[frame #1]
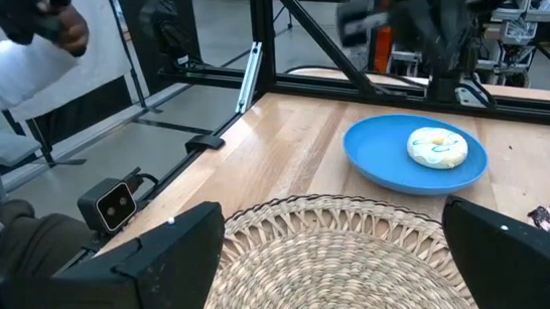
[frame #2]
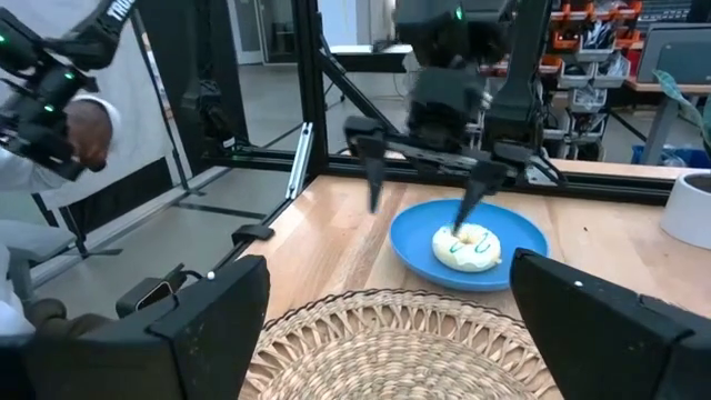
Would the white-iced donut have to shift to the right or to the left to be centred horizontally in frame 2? Left
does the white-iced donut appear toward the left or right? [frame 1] Right
